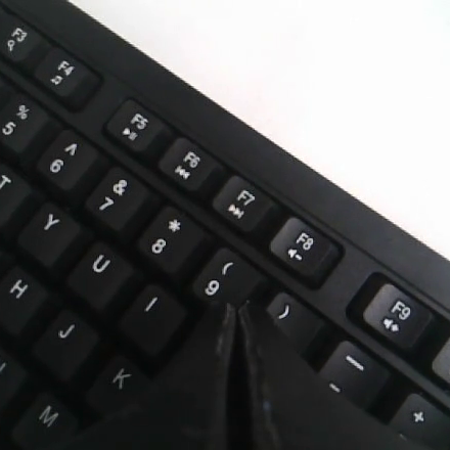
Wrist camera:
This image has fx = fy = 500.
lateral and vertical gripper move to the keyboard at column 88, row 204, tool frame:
left 4cm / up 3cm
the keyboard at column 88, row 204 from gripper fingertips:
6cm
